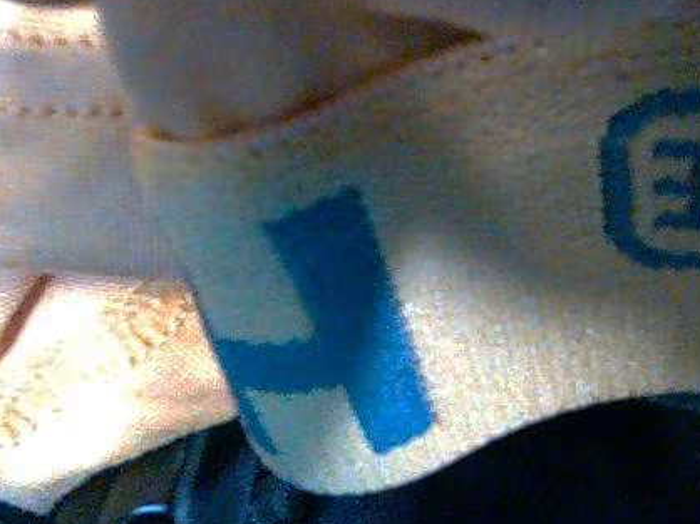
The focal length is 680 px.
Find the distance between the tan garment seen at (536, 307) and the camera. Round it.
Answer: approx. 6 centimeters
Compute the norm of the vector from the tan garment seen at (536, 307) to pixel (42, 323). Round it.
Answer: approx. 5 centimeters
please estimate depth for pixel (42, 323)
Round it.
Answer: approx. 8 centimeters
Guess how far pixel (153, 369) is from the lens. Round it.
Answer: approx. 7 centimeters
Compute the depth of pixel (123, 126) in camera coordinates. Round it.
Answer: approx. 6 centimeters
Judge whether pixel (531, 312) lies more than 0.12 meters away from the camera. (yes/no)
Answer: no
